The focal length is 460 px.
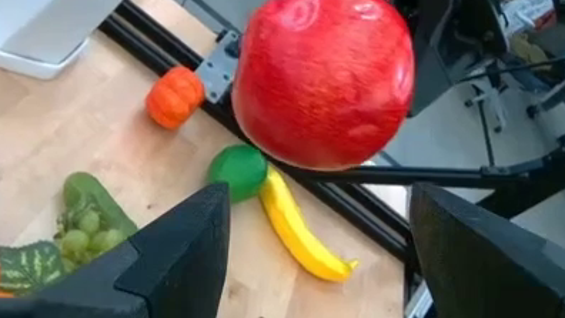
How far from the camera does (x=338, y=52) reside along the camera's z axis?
0.163m

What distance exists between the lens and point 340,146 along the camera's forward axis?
17.8 cm

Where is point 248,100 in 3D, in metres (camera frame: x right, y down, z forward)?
(-0.013, -0.023, 0.181)

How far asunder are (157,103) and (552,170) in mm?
500

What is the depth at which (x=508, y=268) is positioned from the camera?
69mm

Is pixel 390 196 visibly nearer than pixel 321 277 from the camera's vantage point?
No

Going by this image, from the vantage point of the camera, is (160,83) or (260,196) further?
(260,196)

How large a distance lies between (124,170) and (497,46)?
40.4cm

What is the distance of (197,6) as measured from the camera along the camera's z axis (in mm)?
2426

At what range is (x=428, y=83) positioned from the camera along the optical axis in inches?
8.80

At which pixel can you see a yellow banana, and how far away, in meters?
(300, 230), 0.592 meters

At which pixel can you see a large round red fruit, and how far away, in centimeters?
[326, 77], 16.4 centimeters

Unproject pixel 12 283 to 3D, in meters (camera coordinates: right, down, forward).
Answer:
(-0.200, 0.091, 0.344)

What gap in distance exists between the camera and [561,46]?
3948mm

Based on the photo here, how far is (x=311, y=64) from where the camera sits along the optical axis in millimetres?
164

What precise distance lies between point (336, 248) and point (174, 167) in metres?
0.258

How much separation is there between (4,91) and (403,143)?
265.6cm

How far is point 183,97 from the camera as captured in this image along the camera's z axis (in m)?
0.545

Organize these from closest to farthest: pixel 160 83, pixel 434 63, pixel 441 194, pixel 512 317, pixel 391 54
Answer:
pixel 512 317, pixel 441 194, pixel 391 54, pixel 434 63, pixel 160 83
